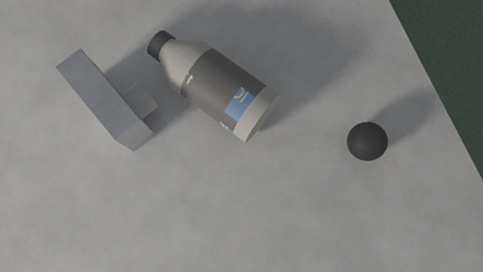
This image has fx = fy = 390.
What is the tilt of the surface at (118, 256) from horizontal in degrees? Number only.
0
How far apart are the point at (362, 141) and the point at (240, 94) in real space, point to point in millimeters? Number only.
127
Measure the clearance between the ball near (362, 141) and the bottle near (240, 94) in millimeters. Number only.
79
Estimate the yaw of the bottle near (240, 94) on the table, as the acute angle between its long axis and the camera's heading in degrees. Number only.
54
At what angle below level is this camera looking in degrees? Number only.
78
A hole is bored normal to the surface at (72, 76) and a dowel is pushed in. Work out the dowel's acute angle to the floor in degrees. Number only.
90
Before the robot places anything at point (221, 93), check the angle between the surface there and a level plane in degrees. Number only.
20
